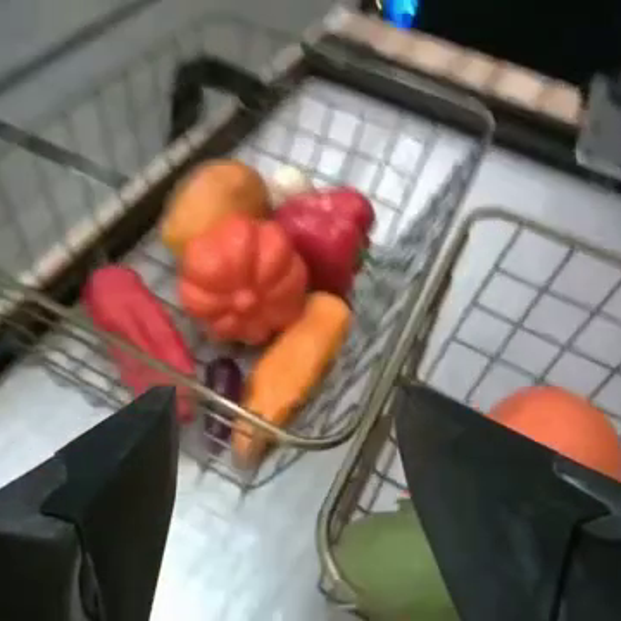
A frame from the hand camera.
Side offset from my fingertips to the carrot located at (294, 363)?
Options: left: 2.3 cm | right: 2.3 cm

right: 2.3 cm

How far ahead of the fingertips, along the gripper's axis, is the dark purple eggplant located at (221, 370)?
Options: 20.6 cm | 7.0 cm | 12.0 cm

20.6 cm

Operator question: is the dark purple eggplant located at (221, 370) to the gripper's left in this view?
Options: Yes | No

Yes

Distance from the jaw tips to the carrot located at (294, 363) along the approach axis?
Options: 20.4 cm | 41.2 cm | 14.3 cm | 29.0 cm

20.4 cm

